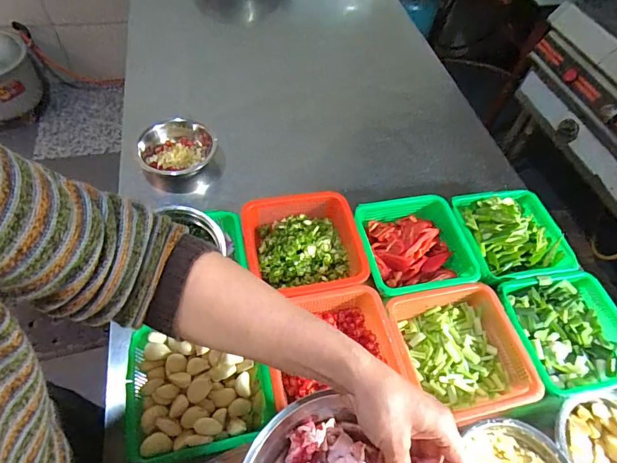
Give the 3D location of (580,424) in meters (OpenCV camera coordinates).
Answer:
(0.355, 0.253, 0.504)

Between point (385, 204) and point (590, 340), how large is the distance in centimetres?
36.7

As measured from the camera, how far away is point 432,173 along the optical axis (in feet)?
2.584

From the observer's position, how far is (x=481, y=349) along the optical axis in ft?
1.860

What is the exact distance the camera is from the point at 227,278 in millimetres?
333

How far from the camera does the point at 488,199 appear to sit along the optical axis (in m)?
0.686

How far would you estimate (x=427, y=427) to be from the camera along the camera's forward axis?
306 millimetres

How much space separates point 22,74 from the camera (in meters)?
1.732

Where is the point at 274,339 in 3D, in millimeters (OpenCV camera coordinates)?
(-29, 91, 326)

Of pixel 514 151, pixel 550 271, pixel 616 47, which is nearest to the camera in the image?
pixel 550 271

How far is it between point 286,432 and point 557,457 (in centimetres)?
33.5

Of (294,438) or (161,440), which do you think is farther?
(161,440)

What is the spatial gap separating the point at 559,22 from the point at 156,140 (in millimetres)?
1457

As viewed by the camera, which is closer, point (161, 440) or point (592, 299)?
point (161, 440)

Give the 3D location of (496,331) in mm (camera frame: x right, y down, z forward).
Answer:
(280, 149, 574)

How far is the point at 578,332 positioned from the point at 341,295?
0.363 metres

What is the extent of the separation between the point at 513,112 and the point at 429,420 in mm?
1886

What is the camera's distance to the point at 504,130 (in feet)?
6.506

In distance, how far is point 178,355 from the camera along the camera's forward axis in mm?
496

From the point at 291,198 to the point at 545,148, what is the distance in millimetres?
1547

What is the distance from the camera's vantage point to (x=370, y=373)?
1.020 feet

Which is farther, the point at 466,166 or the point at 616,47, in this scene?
the point at 616,47

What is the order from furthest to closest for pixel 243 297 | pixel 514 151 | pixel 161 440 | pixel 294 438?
pixel 514 151, pixel 161 440, pixel 294 438, pixel 243 297
